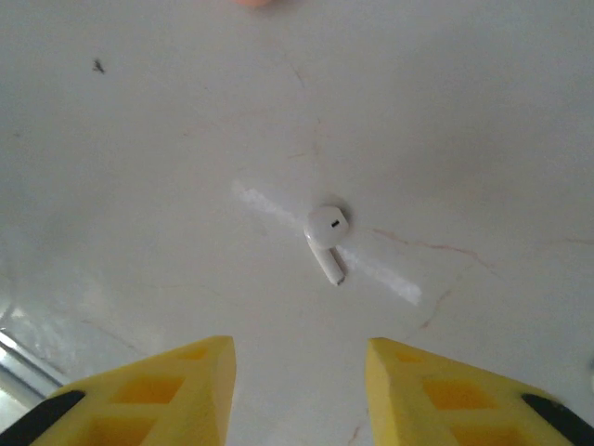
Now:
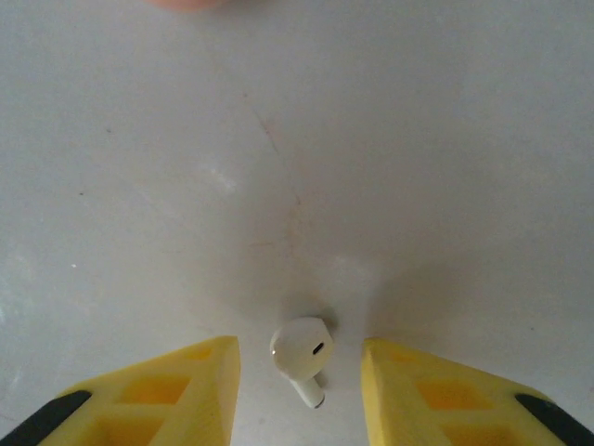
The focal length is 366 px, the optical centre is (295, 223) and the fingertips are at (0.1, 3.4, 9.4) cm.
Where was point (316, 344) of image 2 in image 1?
[334, 220]
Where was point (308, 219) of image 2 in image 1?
[327, 133]
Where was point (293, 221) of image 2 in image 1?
[316, 135]
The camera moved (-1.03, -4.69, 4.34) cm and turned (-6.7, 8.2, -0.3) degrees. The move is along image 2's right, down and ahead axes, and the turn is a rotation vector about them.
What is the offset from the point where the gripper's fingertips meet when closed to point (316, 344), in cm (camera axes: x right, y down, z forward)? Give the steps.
In image 1: (334, 220)
Lens distortion: small
With the camera's turn undone = (334, 220) rotated by (6.7, -8.2, 0.3) degrees = (282, 177)
Shift in y = 177 - 344 = -167 px
Pixels from centre = 177 - 223 = -46 px
Depth = (focal length · move down - pixels from centre · move ahead) / shift = (366 · (-4.69) - (-46) · 4.34) / (-167) = (-1716.54 - (-199.64)) / (-167) = -1516.9 / (-167) = 9.1 cm
Right of the camera = (x - centre x) · depth / focal length = (316 - 295) · 9.1 / 366 = 0.5 cm
Down from the camera = (y - centre y) · depth / focal length = (344 - 223) · 9.1 / 366 = 3.0 cm
From the fingertips = (right, down, depth) - fingertips = (0.5, 3.0, 9.1) - (0.1, 3.4, 9.4) = (0.4, -0.4, -0.3) cm
Between the fingers? yes
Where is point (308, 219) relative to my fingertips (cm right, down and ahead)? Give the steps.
In image 1: (327, 133)
Lens distortion: small
With the camera's turn undone = (327, 133) rotated by (6.7, -8.2, 0.3) degrees = (275, 86)
Shift in y = 86 - 219 = -133 px
Pixels from centre = 86 - 223 = -137 px
Depth = (focal length · move down - pixels from centre · move ahead) / shift = (366 · (-4.69) - (-137) · 4.34) / (-133) = (-1716.54 - (-594.58)) / (-133) = -1121.96 / (-133) = 8.4 cm
Right of the camera = (x - centre x) · depth / focal length = (308 - 295) · 8.4 / 366 = 0.3 cm
Down from the camera = (y - centre y) · depth / focal length = (219 - 223) · 8.4 / 366 = -0.1 cm
From the fingertips = (right, down, depth) - fingertips = (0.3, -0.1, 8.4) - (0.1, 3.4, 9.4) = (0.2, -3.5, -1.0) cm
Between the fingers? no
